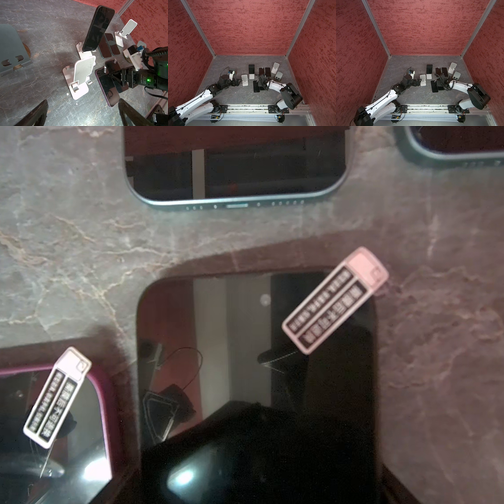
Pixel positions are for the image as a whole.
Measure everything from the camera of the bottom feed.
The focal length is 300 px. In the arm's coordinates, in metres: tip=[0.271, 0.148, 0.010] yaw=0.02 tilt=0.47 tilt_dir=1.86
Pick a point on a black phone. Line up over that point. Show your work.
Black phone: pixel (255, 351)
Going straight down, the gripper lands at: (243, 482)
Offset right in the image ≈ 0.005 m
Offset up in the image ≈ 0.040 m
Image right, in the arm's axes = (cos(yaw), sin(yaw)) = (cos(0.02), sin(0.02)) = (1.000, 0.020)
Image up, in the arm's axes = (-sin(yaw), cos(yaw)) = (-0.020, 1.000)
Move = offset right · image right + offset up · image up = 0.005 · (1.000, 0.020) + 0.040 · (-0.020, 1.000) = (0.004, 0.040) m
New position = tip + move = (0.271, 0.148) + (0.004, 0.040) = (0.275, 0.188) m
Length of the move = √(0.004² + 0.040²) = 0.040 m
Lined up before moving (within 0.02 m)? 0.040 ≥ 0.02, so no
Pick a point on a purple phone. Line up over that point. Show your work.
Purple phone: pixel (6, 467)
Going straight down, the gripper lands at: (243, 482)
Offset right in the image ≈ -0.078 m
Offset up in the image ≈ 0.003 m
Image right, in the arm's axes = (cos(yaw), sin(yaw)) = (cos(0.02), sin(0.02)) = (1.000, 0.020)
Image up, in the arm's axes = (-sin(yaw), cos(yaw)) = (-0.020, 1.000)
Move = offset right · image right + offset up · image up = -0.078 · (1.000, 0.020) + 0.003 · (-0.020, 1.000) = (-0.078, 0.001) m
New position = tip + move = (0.271, 0.148) + (-0.078, 0.001) = (0.193, 0.149) m
Length of the move = √((-0.078)² + 0.001²) = 0.078 m
Lined up before moving (within 0.02 m)? 0.078 ≥ 0.02, so no
